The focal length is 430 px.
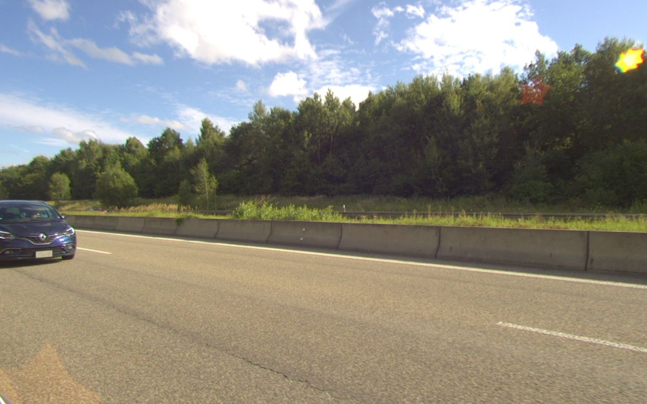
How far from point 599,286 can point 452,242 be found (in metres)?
3.94

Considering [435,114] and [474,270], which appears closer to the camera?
[474,270]

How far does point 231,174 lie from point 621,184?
199 ft

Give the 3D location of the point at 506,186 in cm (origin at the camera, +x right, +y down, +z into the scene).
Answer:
(2091, -170, 4803)

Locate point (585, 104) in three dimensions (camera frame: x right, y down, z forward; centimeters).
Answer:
(2573, -928, 4062)

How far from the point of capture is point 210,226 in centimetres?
1881

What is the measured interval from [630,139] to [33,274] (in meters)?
47.3

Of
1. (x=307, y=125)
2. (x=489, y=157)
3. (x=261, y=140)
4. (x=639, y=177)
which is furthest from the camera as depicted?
(x=261, y=140)

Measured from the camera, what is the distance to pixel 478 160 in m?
47.0

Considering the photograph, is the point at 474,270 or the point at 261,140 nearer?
the point at 474,270

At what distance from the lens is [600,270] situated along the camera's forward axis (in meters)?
8.31

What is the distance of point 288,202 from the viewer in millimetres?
59967

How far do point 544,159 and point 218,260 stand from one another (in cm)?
4233

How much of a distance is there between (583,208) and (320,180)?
3392cm

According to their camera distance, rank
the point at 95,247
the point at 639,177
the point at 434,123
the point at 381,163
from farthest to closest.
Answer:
the point at 381,163
the point at 434,123
the point at 639,177
the point at 95,247

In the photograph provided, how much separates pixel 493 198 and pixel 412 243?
35.0m

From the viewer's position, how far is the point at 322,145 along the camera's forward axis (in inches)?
2753

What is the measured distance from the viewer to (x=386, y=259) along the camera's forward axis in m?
11.2

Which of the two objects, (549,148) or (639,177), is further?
(549,148)

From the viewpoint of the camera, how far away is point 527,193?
39.2m

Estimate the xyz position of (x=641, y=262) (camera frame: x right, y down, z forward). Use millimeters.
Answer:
(6131, 1133, 7952)

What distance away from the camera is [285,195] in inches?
2575

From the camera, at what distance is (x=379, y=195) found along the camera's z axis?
52450 mm
